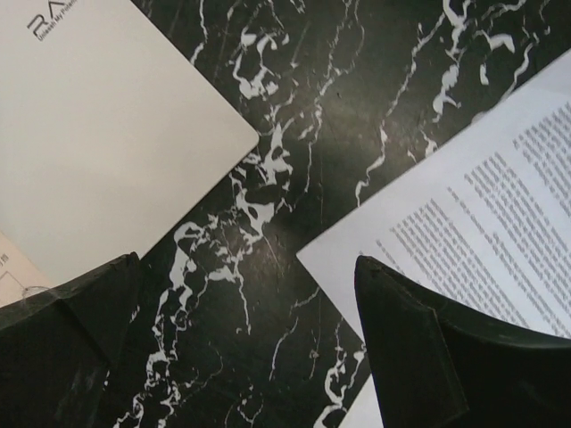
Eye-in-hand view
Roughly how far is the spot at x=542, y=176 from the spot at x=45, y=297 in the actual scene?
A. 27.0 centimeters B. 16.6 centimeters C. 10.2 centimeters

A. 27.0 centimeters

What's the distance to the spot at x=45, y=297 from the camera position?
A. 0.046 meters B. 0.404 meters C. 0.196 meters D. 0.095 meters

D. 0.095 meters

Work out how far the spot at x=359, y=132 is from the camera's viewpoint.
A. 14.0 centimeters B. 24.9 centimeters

B. 24.9 centimeters

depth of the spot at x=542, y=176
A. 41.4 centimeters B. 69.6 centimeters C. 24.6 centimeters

C. 24.6 centimeters

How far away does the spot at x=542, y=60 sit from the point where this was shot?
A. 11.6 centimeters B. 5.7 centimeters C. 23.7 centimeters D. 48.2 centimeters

C. 23.7 centimeters

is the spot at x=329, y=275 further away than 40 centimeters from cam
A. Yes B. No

B. No

